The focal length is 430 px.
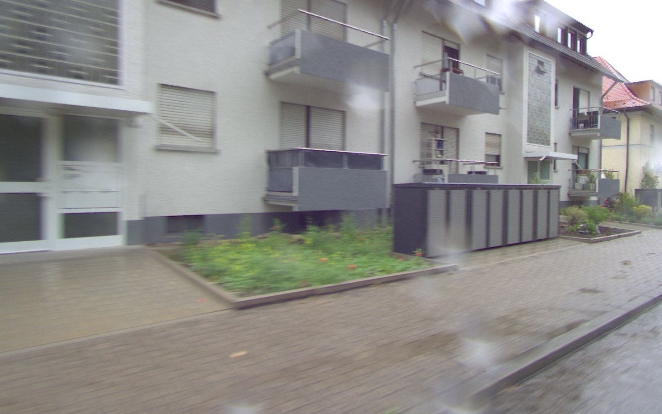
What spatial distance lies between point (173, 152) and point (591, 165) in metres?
20.8

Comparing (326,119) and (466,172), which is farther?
(466,172)

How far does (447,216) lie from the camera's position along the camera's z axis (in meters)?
8.10

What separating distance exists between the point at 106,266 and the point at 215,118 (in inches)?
141

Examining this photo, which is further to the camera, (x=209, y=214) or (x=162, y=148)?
(x=209, y=214)

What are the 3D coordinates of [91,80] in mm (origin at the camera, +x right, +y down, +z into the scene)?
(-4045, -2061, 7332)

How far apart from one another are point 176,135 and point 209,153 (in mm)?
747

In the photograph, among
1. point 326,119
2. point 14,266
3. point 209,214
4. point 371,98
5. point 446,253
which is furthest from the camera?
point 371,98

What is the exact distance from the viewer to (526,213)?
9952mm

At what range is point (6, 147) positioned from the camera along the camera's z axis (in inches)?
263

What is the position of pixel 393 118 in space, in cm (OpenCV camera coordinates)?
(186, -249, 1239)

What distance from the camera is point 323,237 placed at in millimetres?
8284

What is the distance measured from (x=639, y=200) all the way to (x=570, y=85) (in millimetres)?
6146

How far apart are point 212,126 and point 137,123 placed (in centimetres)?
180

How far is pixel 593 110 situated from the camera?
63.0ft

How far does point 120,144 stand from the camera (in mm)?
7668

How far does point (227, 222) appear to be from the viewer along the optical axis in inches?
377

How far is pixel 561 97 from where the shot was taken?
19.0 metres

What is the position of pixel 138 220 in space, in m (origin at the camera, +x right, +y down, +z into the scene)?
(-3.63, 0.24, 8.27)

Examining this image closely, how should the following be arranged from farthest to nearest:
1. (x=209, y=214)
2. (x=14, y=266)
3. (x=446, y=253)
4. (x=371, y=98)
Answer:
(x=371, y=98), (x=209, y=214), (x=446, y=253), (x=14, y=266)

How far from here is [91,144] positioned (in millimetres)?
7350

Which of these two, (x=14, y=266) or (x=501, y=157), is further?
(x=501, y=157)

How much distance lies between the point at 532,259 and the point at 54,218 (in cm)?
841
